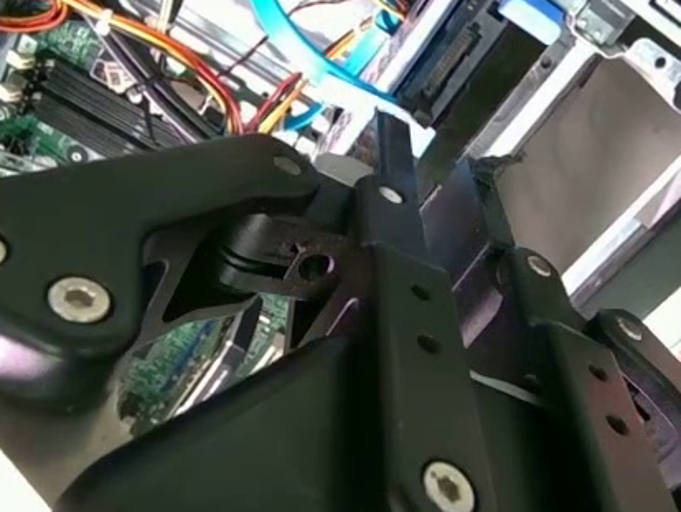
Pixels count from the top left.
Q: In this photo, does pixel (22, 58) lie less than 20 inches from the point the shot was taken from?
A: Yep.
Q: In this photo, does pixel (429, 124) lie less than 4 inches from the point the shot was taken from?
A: Nope.
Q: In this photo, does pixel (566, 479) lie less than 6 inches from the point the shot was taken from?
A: Yep.
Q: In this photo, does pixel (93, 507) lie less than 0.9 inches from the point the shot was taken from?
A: Nope.
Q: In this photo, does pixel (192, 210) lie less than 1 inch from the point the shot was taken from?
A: Nope.
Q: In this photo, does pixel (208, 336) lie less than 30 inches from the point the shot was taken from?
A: Yep.
